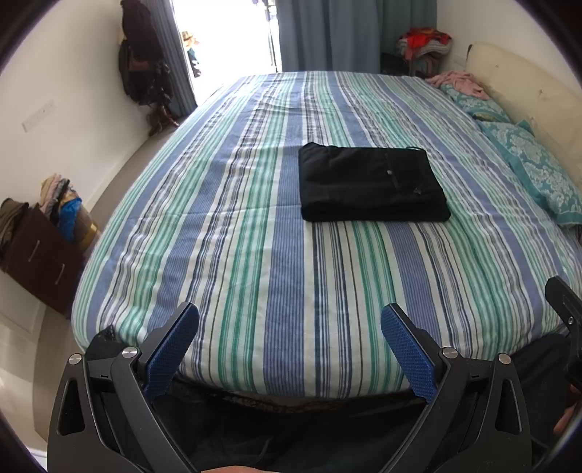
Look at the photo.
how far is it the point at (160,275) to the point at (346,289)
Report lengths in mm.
Close to 321 mm.
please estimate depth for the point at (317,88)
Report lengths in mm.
The point at (317,88) sits about 985 mm away.
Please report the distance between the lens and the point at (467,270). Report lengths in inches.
I'd say 12.2 in.
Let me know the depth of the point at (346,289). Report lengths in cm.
About 31.6 cm from the camera.
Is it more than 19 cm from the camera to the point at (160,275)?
yes
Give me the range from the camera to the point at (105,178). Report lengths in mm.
Roughly 1491 mm.
